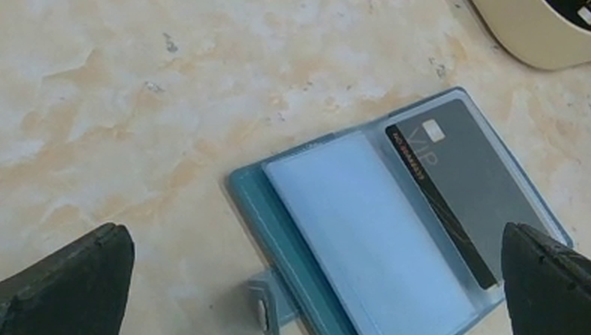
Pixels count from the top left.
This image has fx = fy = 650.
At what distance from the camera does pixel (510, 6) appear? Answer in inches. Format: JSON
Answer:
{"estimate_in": 14.5}
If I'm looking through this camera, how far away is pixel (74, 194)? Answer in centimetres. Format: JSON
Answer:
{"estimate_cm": 23.2}
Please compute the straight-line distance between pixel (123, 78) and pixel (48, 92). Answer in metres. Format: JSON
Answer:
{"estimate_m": 0.030}
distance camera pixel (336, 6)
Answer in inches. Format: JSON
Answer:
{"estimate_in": 13.5}
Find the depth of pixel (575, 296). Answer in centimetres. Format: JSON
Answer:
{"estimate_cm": 10.5}
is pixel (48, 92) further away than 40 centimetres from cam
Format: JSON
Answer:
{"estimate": false}
